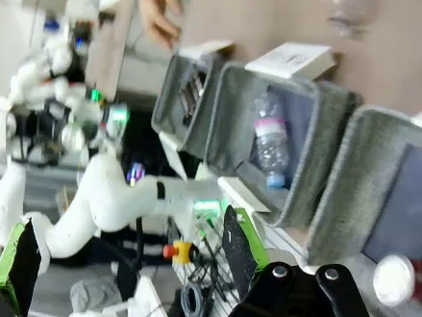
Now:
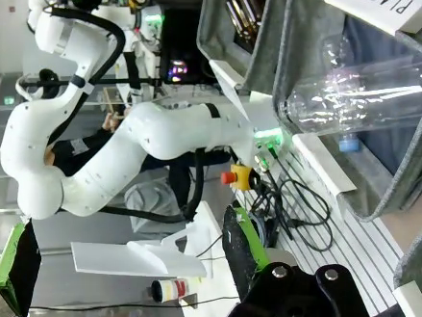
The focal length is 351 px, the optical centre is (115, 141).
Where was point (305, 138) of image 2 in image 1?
[231, 181]
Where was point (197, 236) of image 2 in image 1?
[137, 308]
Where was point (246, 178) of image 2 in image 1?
[186, 252]
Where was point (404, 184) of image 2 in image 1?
[304, 193]
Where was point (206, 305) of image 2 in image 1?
out of view
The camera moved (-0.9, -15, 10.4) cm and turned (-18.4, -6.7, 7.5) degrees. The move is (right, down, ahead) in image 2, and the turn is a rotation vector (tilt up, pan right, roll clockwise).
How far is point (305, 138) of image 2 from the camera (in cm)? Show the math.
Same point in image 1: (231, 181)
Lens distortion: too large to triangulate
Depth ≈ 48.0 cm
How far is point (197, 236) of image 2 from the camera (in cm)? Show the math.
Same point in image 1: (137, 308)
Lens distortion: too large to triangulate
Depth ≈ 115.6 cm
